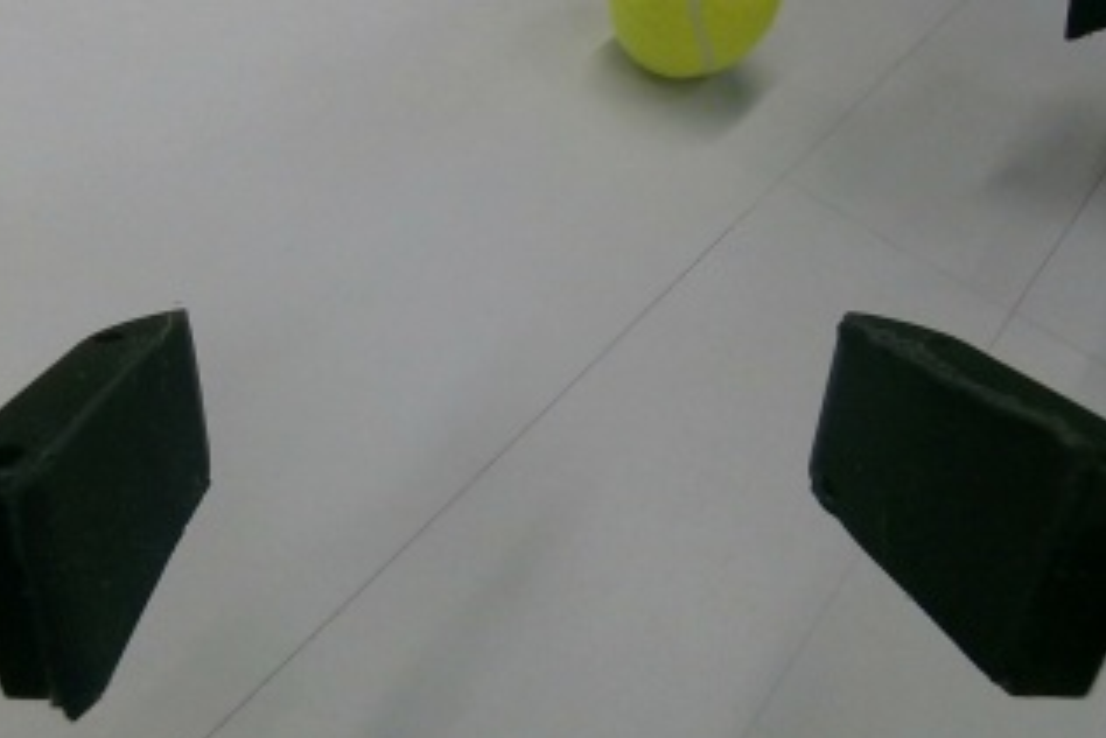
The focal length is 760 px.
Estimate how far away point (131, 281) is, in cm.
23.9
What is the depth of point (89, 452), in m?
0.074
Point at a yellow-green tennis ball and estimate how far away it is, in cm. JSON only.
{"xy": [687, 43], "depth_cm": 28.5}
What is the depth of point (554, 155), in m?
0.287
